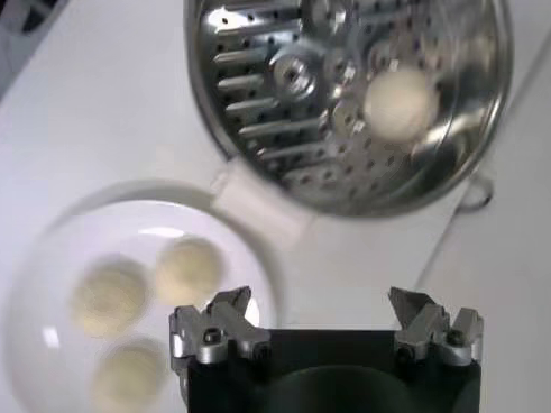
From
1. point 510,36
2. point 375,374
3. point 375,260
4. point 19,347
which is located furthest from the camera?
point 375,260

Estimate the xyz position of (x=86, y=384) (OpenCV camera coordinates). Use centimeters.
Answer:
(-23.0, 21.8, 46.9)

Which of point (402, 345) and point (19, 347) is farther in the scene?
point (19, 347)

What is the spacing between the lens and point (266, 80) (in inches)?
14.05

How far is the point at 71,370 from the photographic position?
46.7cm

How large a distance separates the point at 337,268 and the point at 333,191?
203mm

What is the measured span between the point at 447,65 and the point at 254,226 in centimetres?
25.4

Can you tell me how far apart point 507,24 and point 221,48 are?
267 mm

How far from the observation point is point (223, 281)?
19.54 inches

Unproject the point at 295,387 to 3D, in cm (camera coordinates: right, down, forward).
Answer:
(0.7, 6.3, 12.8)

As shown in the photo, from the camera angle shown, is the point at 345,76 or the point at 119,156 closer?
the point at 345,76

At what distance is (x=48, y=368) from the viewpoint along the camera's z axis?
460 millimetres

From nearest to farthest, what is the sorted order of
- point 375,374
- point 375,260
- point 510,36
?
point 375,374
point 510,36
point 375,260

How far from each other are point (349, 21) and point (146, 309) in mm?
409

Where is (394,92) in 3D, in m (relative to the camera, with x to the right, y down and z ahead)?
(0.114, -0.108, 0.348)

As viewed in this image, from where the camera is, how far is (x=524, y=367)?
0.600 meters

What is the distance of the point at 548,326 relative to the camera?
23.85 inches

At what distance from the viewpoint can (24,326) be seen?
45.2 cm

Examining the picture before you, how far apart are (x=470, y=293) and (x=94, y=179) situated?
22.52 inches

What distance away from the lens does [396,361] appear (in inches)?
5.68

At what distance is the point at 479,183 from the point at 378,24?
0.337 metres

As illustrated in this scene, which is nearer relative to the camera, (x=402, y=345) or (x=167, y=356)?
(x=402, y=345)

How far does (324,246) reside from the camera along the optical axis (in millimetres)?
531
